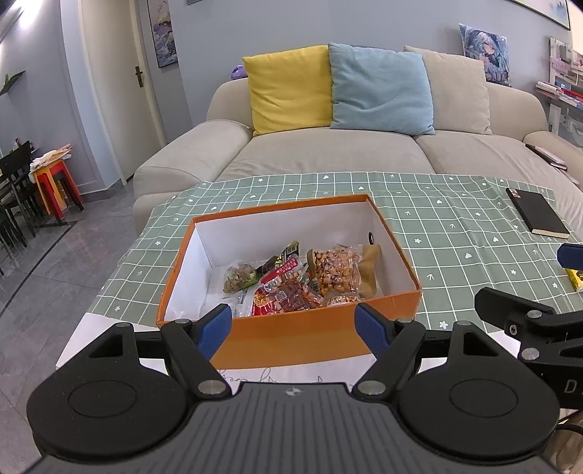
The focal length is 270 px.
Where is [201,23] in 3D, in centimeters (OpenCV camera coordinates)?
(-52.2, -125.7, 111.2)

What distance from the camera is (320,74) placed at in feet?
3.29

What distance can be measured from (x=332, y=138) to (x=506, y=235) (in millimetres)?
699

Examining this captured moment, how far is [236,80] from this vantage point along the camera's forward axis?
1222mm

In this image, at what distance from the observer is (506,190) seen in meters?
0.59

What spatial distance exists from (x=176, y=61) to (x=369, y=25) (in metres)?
1.94

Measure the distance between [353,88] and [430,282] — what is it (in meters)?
0.89

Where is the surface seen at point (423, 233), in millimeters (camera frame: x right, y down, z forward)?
(263, -20, 506)

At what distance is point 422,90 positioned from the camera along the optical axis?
0.91 meters

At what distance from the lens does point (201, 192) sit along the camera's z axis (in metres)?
0.77

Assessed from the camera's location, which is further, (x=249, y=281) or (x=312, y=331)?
(x=249, y=281)

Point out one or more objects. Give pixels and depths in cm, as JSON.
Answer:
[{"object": "orange box", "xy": [317, 337], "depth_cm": 28.8}]

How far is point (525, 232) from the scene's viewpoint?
1.500ft

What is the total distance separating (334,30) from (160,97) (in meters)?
2.08

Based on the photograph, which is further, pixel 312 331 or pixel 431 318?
pixel 431 318

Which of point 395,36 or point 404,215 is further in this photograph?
point 395,36

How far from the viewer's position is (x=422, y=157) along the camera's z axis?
2.633 ft

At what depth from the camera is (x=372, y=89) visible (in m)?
0.94
